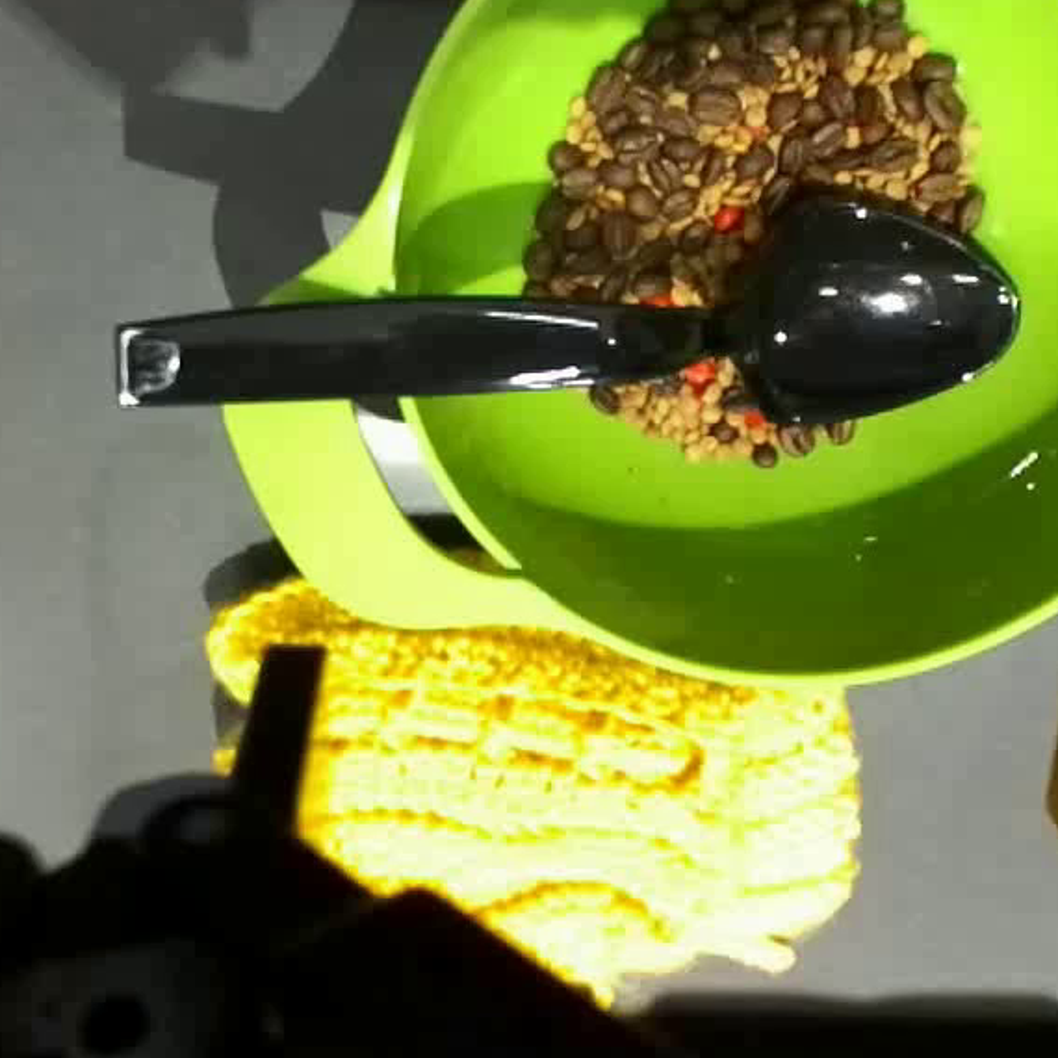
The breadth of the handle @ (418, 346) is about 0.019 meters.
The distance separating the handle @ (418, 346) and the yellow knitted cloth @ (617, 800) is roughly 0.147 meters.
